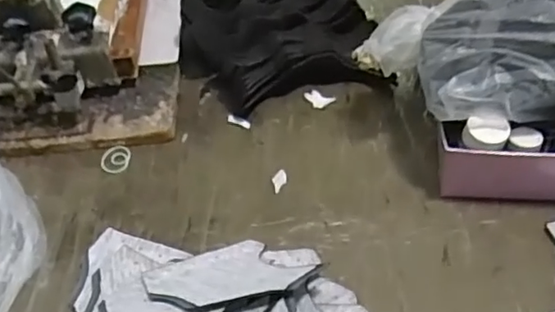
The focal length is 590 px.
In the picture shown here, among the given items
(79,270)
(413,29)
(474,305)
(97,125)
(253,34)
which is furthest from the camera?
(253,34)

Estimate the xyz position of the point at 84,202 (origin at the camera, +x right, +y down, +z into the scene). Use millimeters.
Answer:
(-197, 47, 588)

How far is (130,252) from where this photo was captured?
521mm

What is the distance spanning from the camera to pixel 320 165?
60.5cm

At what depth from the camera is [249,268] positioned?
0.475 meters

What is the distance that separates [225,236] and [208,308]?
4.64 inches

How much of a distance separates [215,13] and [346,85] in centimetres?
18.3

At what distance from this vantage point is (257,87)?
669 mm

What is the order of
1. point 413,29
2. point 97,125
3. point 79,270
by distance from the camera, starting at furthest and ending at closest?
point 97,125 → point 413,29 → point 79,270

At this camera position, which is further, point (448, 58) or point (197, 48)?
point (197, 48)

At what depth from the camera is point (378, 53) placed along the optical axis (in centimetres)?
56.5

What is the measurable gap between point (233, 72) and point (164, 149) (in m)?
0.114

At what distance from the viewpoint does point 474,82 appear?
511 mm

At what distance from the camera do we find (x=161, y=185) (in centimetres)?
60.6

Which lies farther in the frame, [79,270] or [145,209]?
[145,209]

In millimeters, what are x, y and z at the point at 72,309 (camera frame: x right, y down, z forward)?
(-173, 129, 480)

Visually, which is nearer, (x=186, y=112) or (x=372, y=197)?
(x=372, y=197)

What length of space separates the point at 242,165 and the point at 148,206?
105mm

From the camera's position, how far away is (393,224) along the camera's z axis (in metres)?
0.534

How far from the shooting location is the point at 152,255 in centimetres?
51.9

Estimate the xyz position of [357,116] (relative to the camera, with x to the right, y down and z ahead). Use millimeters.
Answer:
(89, -44, 658)

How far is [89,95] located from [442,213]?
426 mm

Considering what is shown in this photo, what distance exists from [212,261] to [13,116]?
0.348m
